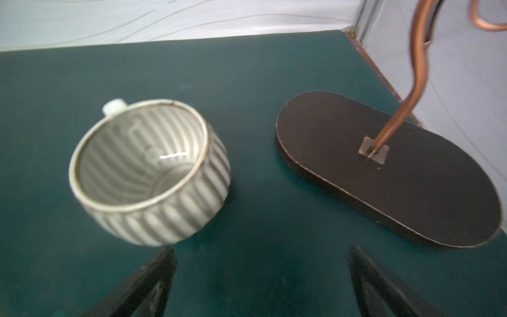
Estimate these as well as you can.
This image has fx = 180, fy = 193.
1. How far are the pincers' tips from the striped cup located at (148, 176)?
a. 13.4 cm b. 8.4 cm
a
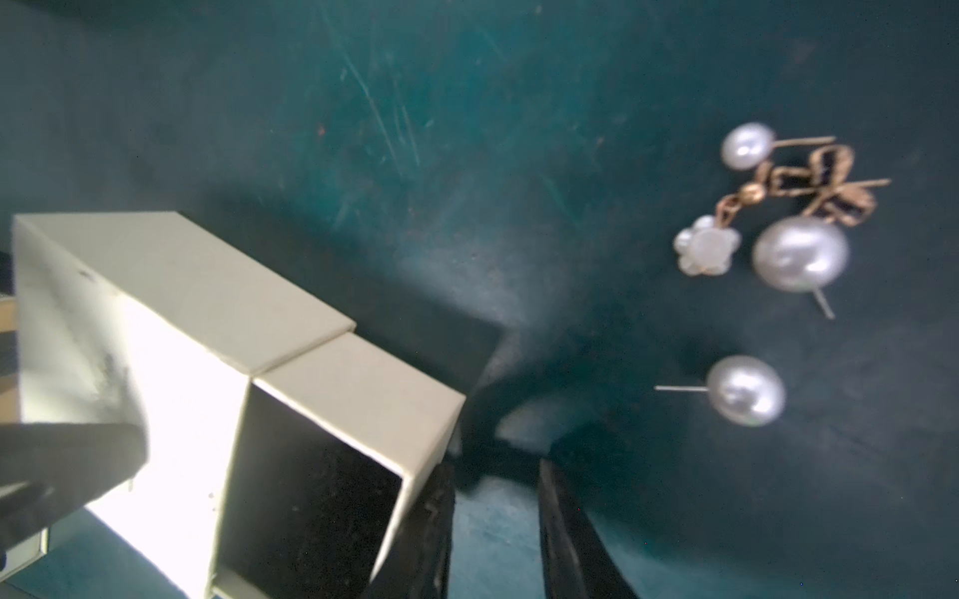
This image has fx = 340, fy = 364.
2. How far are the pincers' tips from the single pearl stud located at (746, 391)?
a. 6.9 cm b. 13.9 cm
a
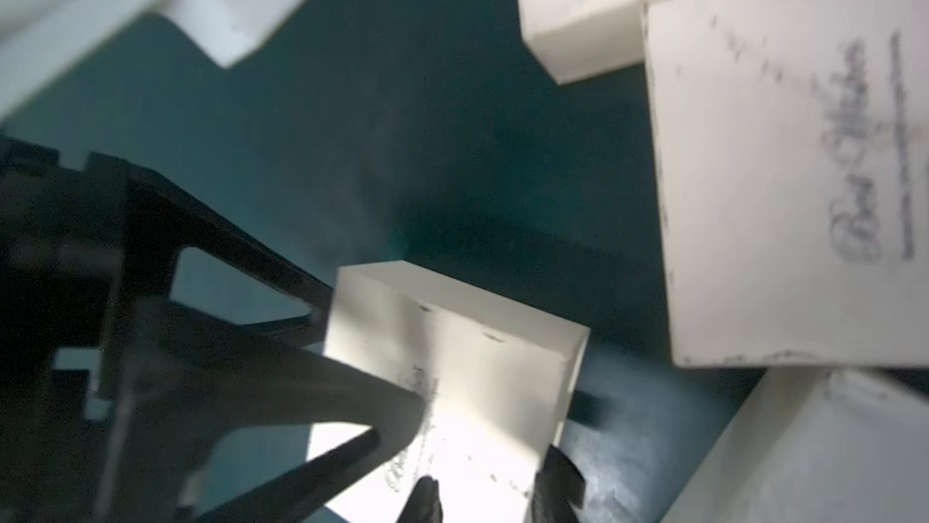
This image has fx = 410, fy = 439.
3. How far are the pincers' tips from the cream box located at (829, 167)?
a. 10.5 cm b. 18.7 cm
a
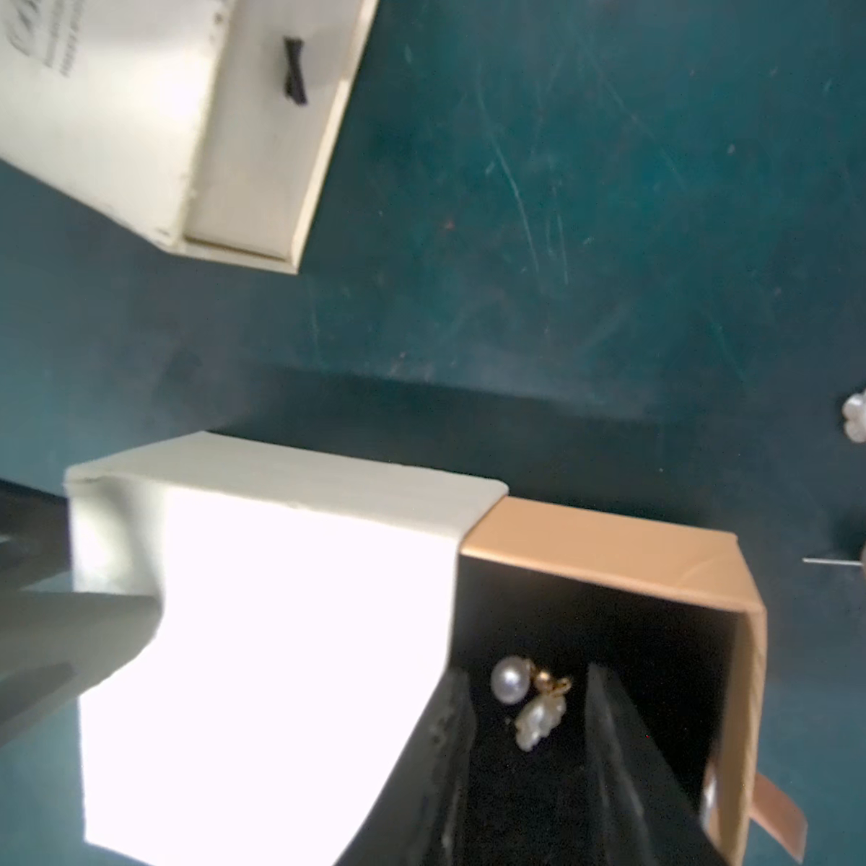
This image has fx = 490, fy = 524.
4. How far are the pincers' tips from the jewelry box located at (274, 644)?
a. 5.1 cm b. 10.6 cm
a
